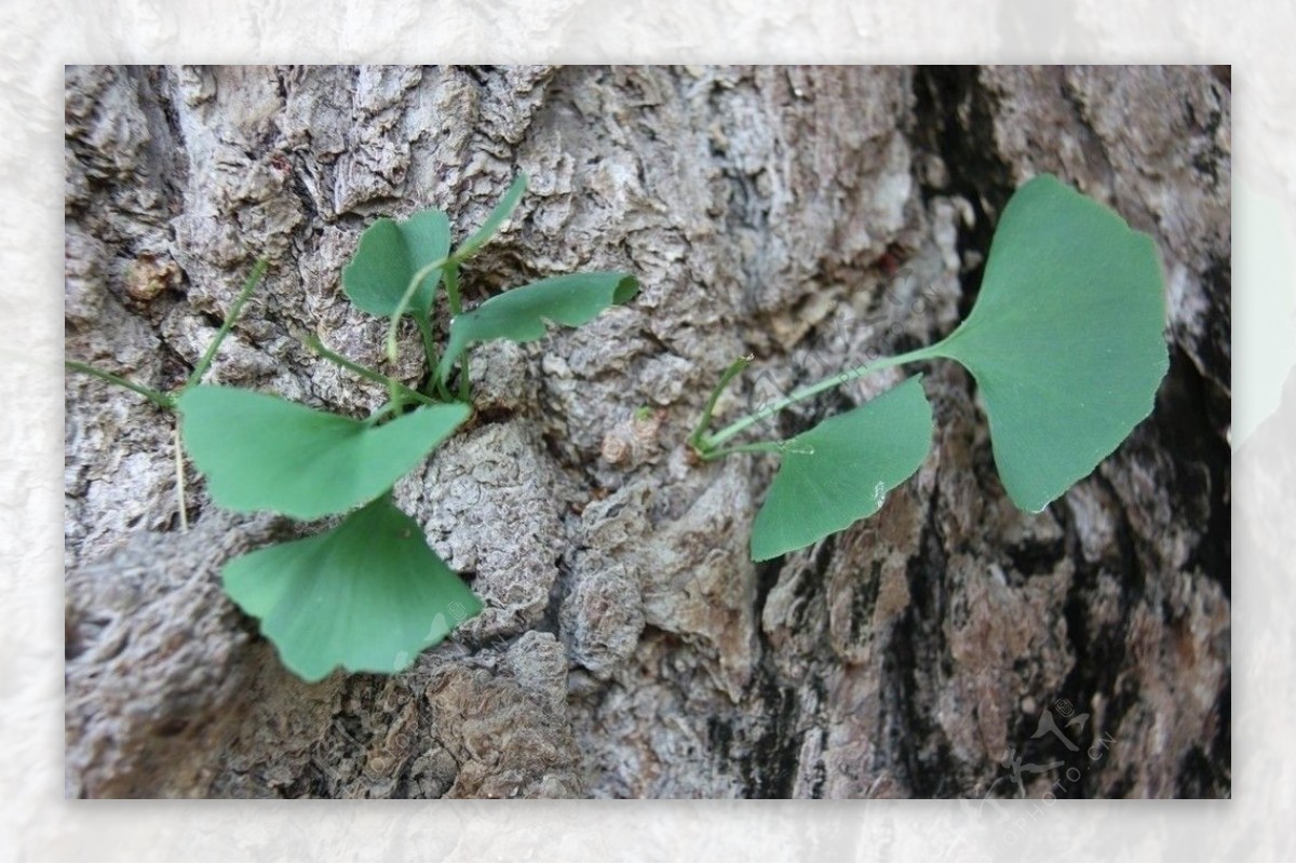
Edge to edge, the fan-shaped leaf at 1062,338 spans 0.060 m.
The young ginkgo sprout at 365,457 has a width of 0.088 m.
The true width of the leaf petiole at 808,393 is 0.002 m.
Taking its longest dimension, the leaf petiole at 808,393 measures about 0.054 m.
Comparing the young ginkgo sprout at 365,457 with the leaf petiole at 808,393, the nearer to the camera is the young ginkgo sprout.
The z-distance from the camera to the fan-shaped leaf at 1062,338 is 0.259 m.
